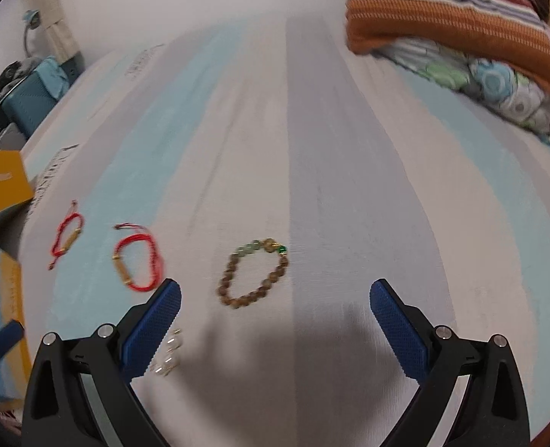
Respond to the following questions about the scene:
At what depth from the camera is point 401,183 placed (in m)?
0.242

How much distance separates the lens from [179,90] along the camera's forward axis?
1.389 ft

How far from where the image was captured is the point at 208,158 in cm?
28.5

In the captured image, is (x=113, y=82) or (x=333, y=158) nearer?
(x=333, y=158)

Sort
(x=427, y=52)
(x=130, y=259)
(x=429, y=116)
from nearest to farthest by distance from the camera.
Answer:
(x=130, y=259) < (x=429, y=116) < (x=427, y=52)

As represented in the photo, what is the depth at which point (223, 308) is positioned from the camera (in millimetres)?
179

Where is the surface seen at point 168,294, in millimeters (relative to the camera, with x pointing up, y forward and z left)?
(-34, 100, 51)

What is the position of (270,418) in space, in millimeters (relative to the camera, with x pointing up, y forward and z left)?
(-145, 130, 4)

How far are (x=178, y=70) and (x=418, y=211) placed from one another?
0.648m

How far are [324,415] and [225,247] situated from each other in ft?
0.549

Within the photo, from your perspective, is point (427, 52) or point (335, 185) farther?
point (427, 52)

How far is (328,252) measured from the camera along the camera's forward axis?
0.662ft

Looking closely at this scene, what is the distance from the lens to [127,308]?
0.587 feet

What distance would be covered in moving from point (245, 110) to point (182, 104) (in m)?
0.144

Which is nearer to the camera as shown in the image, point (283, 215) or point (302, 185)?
point (283, 215)

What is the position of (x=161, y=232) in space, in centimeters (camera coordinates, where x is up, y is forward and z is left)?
(-1.0, 22.4, 11.8)

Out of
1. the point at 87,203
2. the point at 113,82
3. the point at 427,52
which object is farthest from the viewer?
the point at 113,82

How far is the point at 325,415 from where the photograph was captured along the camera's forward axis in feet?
0.421

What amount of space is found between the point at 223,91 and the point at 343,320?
0.434 metres

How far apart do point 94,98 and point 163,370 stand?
81.3cm

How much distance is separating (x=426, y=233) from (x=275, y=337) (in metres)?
0.176

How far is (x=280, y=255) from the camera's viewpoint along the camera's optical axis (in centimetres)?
20.1

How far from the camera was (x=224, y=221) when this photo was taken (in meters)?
0.227
